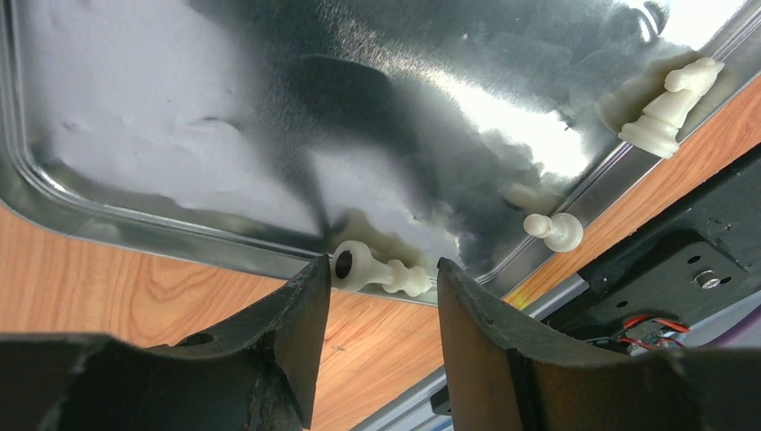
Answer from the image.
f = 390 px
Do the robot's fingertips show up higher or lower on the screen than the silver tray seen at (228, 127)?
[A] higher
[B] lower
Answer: B
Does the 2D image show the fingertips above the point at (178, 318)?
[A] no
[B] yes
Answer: B
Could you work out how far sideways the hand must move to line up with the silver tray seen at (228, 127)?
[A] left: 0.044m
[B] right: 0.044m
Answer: A
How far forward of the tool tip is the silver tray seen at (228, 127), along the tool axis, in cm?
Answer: 1.0cm.
